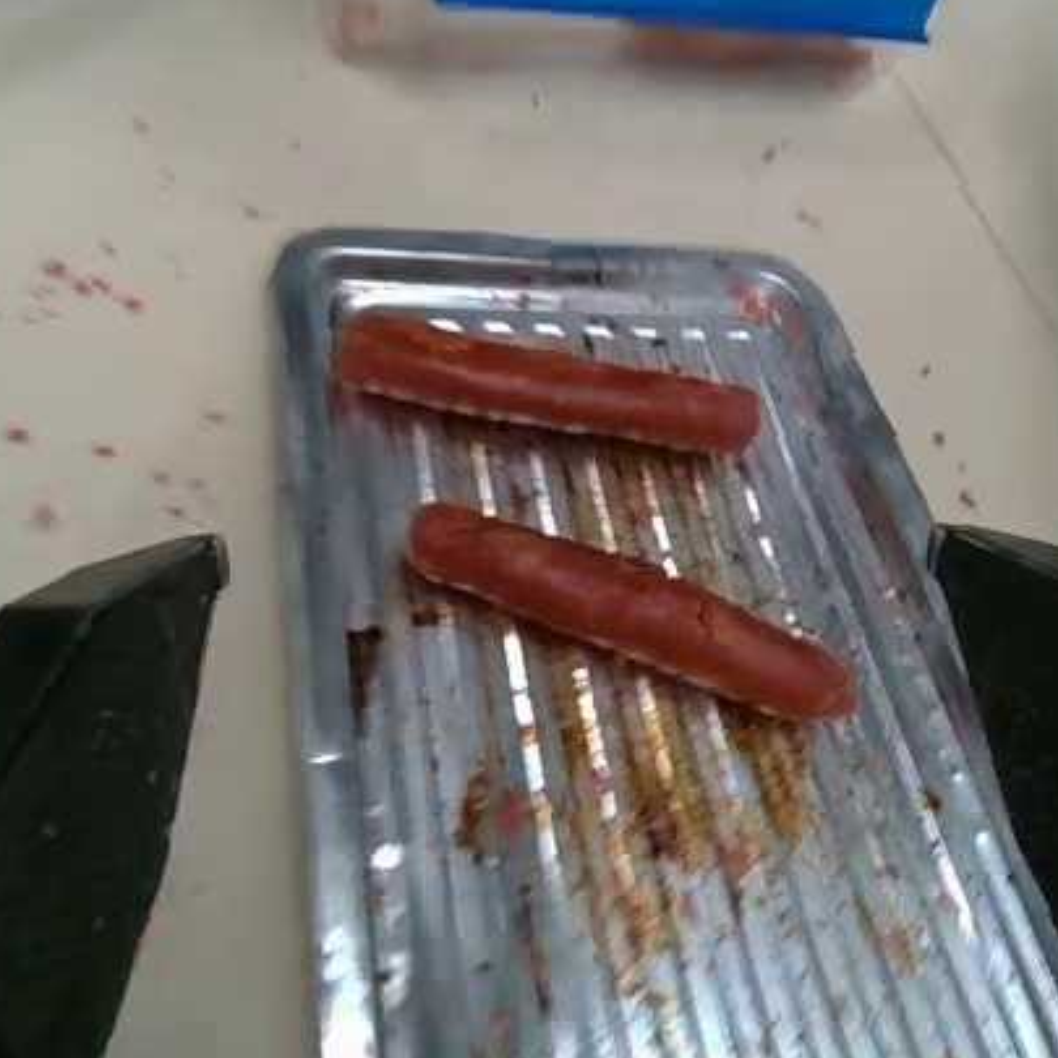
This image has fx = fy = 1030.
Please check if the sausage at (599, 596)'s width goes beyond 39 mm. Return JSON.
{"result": false}
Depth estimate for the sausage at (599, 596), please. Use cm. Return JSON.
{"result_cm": 18.7}
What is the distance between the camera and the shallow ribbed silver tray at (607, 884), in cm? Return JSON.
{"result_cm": 17.6}
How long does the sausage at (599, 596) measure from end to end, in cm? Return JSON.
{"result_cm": 8.8}
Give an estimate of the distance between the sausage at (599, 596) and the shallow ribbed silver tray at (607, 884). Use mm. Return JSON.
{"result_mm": 50}
